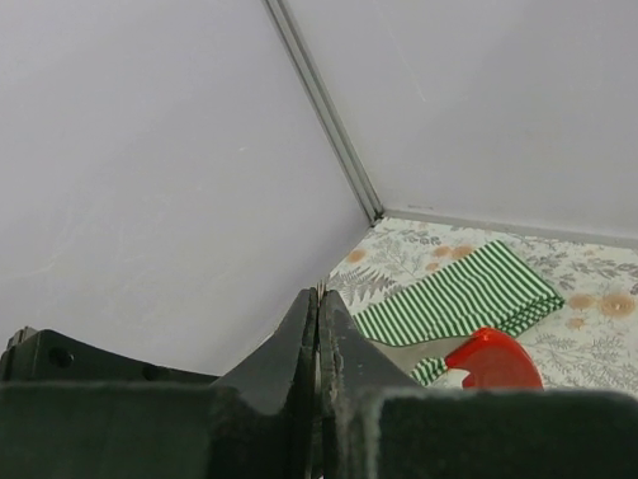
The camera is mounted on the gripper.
Operator: Can you tell me whether point (13, 308) or point (251, 287) is closer to the camera?
Robot: point (13, 308)
Operator: How far apart, point to point, are point (88, 164) and point (13, 308)?
Robot: 227 mm
Operator: Tell me the distance between the camera and point (527, 206).
Robot: 796 mm
Operator: What depth does the camera see point (469, 197) at?
Robot: 872 mm
Operator: Estimate how far from the lens point (128, 341) is.
Robot: 800 mm
